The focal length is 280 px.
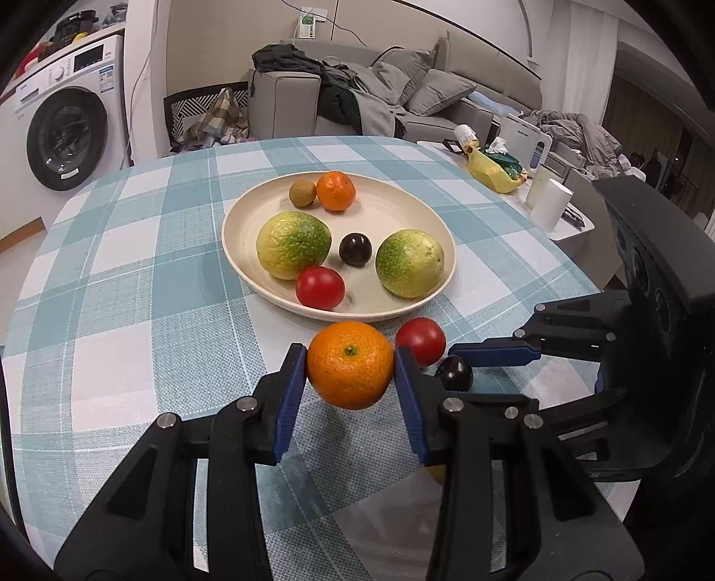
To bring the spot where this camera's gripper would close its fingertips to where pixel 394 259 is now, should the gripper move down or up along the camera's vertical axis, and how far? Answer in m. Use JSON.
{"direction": "up", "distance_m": 0.048}

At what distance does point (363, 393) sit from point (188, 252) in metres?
0.195

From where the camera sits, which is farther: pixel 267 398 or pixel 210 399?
pixel 210 399

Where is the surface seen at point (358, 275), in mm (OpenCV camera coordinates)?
(6, -3, 216)

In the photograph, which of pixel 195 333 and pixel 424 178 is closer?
pixel 195 333

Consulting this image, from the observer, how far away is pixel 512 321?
0.211 m

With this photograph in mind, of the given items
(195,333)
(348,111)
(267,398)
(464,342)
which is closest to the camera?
(267,398)

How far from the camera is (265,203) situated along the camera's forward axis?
0.257 m

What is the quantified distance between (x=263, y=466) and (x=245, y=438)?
0.237 feet

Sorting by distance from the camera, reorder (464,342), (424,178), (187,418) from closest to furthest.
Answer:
(187,418) → (464,342) → (424,178)

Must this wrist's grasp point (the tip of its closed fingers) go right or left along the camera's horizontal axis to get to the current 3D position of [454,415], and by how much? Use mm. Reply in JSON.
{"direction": "right", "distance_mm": 32}

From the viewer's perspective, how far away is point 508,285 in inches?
9.61

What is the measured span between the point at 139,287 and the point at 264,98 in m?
1.149

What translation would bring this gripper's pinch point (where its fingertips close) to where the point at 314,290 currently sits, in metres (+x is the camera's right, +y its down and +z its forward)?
(-0.021, -0.028, 0.037)

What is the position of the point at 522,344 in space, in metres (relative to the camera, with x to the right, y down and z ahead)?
(0.104, 0.039, 0.138)

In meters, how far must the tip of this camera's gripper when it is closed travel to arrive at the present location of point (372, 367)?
0.026

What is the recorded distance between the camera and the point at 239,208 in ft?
0.740

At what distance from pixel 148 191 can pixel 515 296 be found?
1.474 feet

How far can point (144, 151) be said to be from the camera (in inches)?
34.89

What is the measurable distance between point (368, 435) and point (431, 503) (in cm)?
5.6

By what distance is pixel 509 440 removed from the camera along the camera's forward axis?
6.2 centimetres

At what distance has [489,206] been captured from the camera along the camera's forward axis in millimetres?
369

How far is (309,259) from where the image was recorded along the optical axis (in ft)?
0.583

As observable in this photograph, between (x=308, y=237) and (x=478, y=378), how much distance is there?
15.1 cm

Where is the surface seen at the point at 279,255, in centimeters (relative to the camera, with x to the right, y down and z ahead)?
(-4.5, -1.5, 17.2)

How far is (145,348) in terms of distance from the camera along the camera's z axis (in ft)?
0.467

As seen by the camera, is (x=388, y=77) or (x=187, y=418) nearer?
(x=187, y=418)
